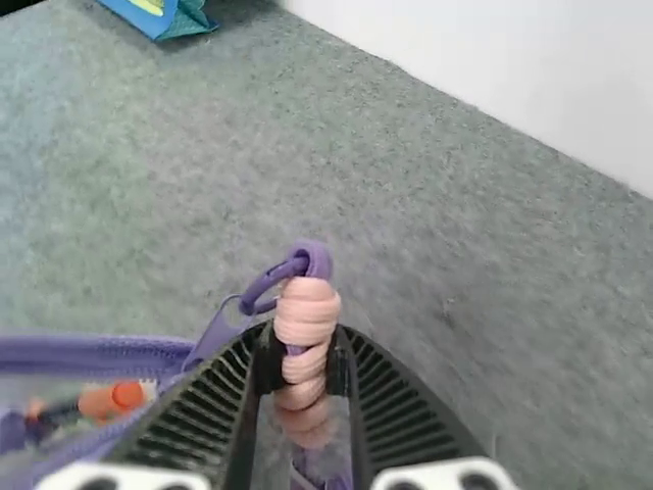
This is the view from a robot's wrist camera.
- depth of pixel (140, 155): 16.3 inches
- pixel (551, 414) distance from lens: 12.1 inches
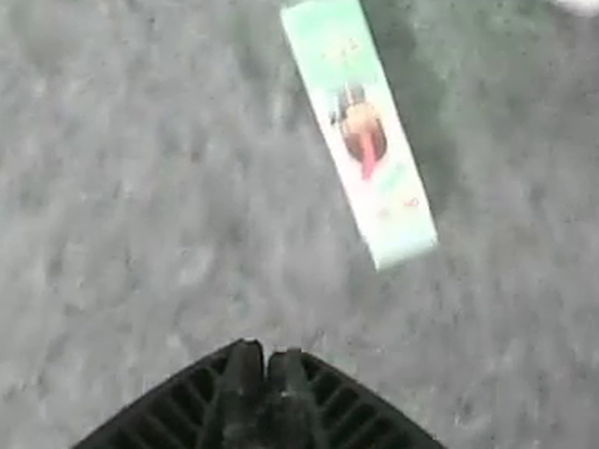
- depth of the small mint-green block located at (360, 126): 7.6 inches
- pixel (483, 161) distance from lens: 7.8 inches
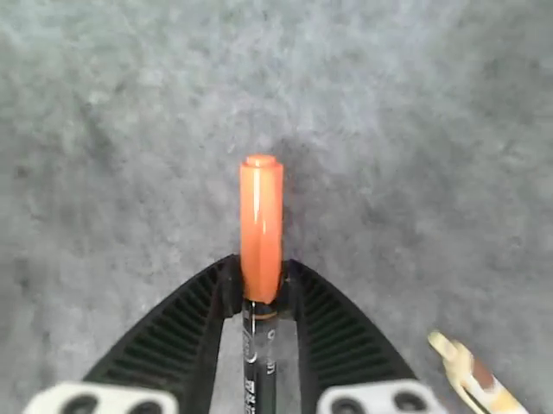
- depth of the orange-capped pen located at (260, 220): 4.2 inches
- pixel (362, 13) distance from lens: 4.5 inches
